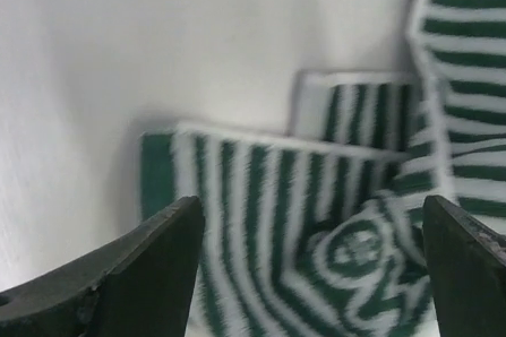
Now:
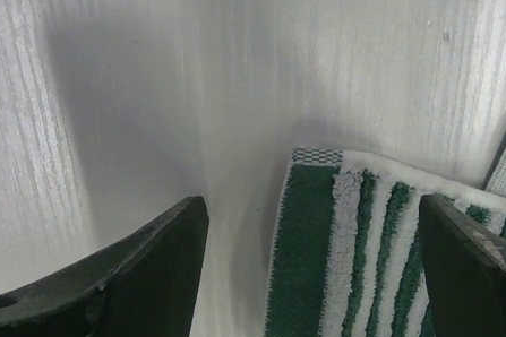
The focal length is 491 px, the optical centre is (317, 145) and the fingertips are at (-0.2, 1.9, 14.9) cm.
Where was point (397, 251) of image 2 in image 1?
[236, 189]
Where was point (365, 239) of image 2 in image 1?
[204, 180]
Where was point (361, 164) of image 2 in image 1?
[192, 130]
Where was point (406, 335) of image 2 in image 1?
[258, 251]
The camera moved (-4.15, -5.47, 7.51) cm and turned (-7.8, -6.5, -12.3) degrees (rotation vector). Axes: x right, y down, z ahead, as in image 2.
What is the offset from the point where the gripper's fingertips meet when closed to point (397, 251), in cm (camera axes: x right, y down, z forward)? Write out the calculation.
In image 1: (236, 189)
Lens distortion: small
With the camera's turn undone = (236, 189) rotated by (7.8, 6.5, 12.3) degrees = (292, 110)
Disparity in y = 110 − 251 = -141 px
Pixels from centre = 110 − 145 = -35 px
Depth = (focal length × move down − pixels from centre × move ahead) / disparity = (491 × (-5.47) − (-35) × 7.51) / (-141) = (-2685.77 − (-262.85)) / (-141) = -2422.92 / (-141) = 17.2 cm
Right of the camera = (x − centre x) × depth / focal length = (397 − 317) × 17.2 / 491 = 2.8 cm
Down from the camera = (y − centre y) × depth / focal length = (251 − 145) × 17.2 / 491 = 3.7 cm
From the fingertips = (right, down, depth) − fingertips = (2.8, 3.7, 17.2) − (-0.2, 1.9, 14.9) = (3.0, 1.8, 2.3) cm
Between the fingers? no
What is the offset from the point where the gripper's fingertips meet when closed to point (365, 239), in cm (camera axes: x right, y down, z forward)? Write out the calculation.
In image 1: (204, 180)
Lens distortion: small
With the camera's turn undone = (204, 180) rotated by (7.8, 6.5, 12.3) degrees = (263, 95)
Disparity in y = 95 − 239 = -144 px
Pixels from centre = 95 − 145 = -50 px
Depth = (focal length × move down − pixels from centre × move ahead) / disparity = (491 × (-5.47) − (-50) × 7.51) / (-144) = (-2685.77 − (-375.5)) / (-144) = -2310.27 / (-144) = 16.0 cm
Right of the camera = (x − centre x) × depth / focal length = (365 − 317) × 16.0 / 491 = 1.6 cm
Down from the camera = (y − centre y) × depth / focal length = (239 − 145) × 16.0 / 491 = 3.1 cm
From the fingertips = (right, down, depth) − fingertips = (1.6, 3.1, 16.0) − (-0.2, 1.9, 14.9) = (1.8, 1.2, 1.1) cm
Between the fingers? maybe
